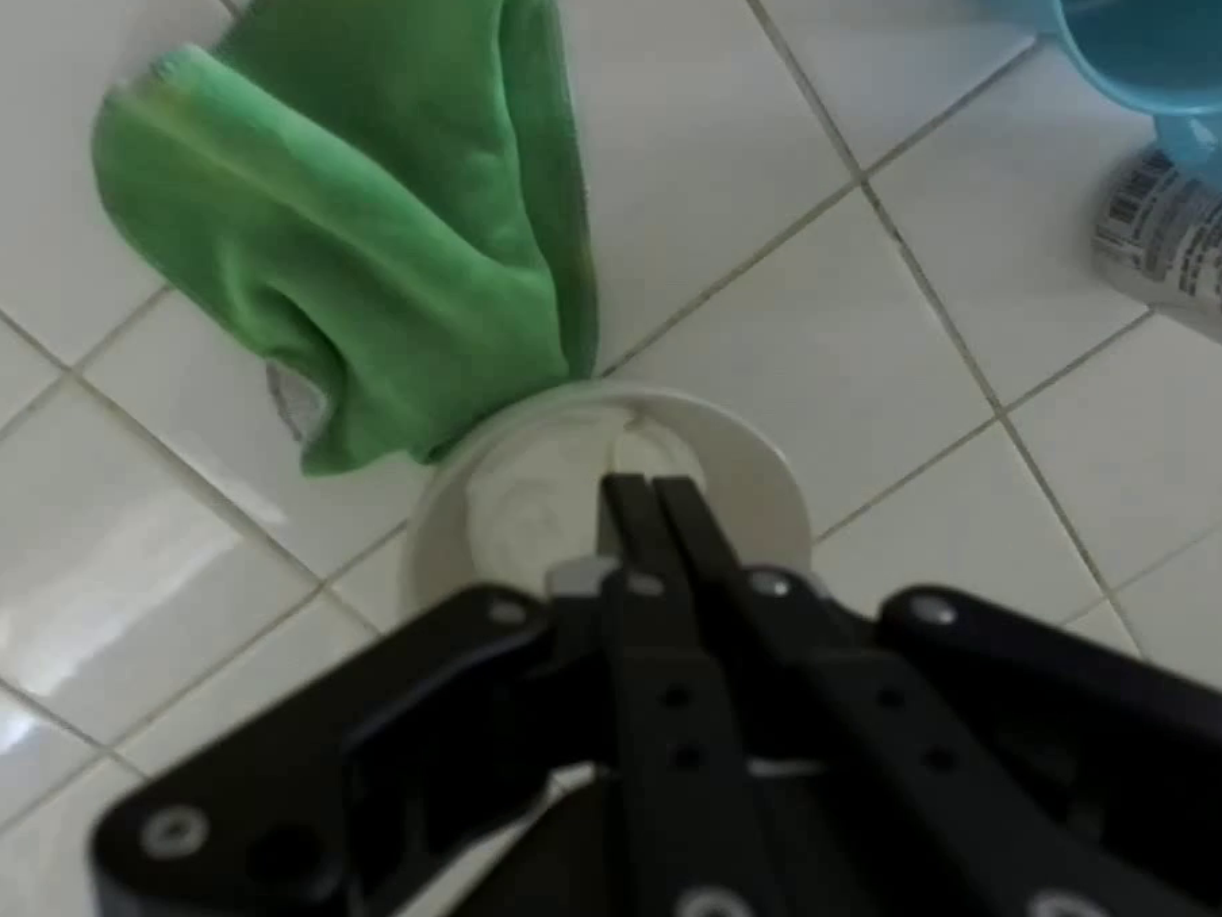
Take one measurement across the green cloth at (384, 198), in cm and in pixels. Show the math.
Physical span ≈ 13.0 cm
Endpoints: (125, 237), (578, 170)
Span in the image = √((578 - 125)² + (237 - 170)²) = 458 px
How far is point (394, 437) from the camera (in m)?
0.30
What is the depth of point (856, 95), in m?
0.29
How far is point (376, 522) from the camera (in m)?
0.35
